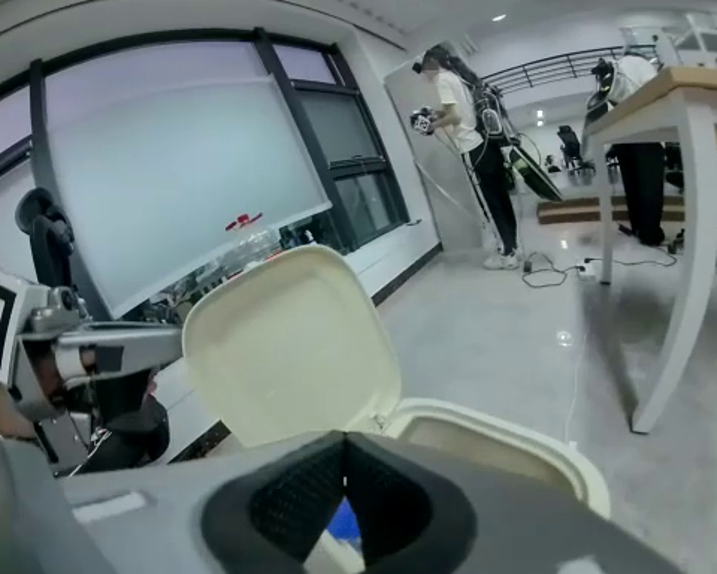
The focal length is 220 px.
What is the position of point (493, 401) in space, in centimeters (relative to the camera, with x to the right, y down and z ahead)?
(43.1, 34.3, 59.2)

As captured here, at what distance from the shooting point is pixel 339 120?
1858 mm

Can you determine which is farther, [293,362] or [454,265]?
[454,265]

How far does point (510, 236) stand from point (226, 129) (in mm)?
1942

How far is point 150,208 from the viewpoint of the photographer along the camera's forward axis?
0.93m

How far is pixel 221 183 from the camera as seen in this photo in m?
1.21

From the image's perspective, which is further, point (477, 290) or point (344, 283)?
point (477, 290)

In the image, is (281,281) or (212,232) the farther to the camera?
(212,232)

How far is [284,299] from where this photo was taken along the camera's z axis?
0.728 ft

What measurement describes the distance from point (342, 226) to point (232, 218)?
2.716 feet

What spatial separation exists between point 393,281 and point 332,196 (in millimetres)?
811

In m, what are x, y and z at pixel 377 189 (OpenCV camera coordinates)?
(0.190, -0.987, 2.228)

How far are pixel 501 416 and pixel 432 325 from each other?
627 mm

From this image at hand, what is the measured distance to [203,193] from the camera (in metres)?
1.14

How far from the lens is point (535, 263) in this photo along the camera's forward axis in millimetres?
1288

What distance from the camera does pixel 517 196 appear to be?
2338 millimetres

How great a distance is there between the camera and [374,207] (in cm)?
219.8

